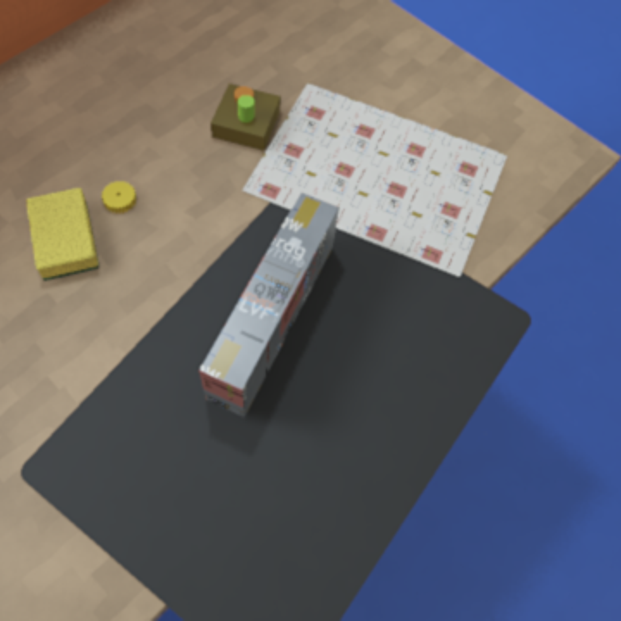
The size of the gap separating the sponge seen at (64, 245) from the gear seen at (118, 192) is 2.0 cm.
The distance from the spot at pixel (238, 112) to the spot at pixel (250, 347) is 36.3 cm.
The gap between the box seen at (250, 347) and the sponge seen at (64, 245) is 19.6 cm.
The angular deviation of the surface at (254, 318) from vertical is 90°.
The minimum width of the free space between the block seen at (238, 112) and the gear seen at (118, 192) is 13.4 cm.
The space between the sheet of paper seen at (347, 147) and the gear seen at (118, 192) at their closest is 13.7 cm.
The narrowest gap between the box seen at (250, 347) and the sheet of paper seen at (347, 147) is 3.0 cm.
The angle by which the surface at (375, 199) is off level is 0°.
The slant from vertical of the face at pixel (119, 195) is 89°.
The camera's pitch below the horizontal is 63°.
